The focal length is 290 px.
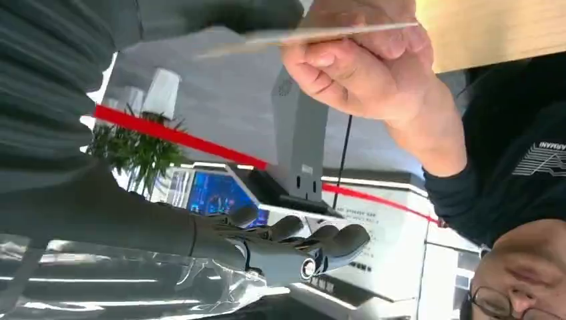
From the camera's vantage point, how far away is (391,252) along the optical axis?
470.0cm

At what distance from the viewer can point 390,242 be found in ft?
15.62

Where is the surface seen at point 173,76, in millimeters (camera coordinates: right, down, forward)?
(-1011, -793, 2657)

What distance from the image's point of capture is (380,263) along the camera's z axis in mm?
4784

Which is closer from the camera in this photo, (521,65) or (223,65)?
(521,65)

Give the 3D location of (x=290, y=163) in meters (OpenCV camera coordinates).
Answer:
(0.029, 0.006, 1.135)

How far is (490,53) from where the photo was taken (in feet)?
1.40

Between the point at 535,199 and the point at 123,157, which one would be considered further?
the point at 123,157

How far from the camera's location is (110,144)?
2.73 m

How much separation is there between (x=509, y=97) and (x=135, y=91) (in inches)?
133.23

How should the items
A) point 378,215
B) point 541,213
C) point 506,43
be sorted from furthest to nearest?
1. point 378,215
2. point 541,213
3. point 506,43

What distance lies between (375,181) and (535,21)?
16.481ft

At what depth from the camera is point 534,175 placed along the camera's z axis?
2.006 feet

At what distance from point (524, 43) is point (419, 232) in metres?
5.21

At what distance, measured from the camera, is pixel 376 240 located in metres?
4.94

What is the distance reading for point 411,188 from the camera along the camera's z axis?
485.7 centimetres

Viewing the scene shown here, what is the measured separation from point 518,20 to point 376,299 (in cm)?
504.9

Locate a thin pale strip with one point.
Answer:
(314, 34)
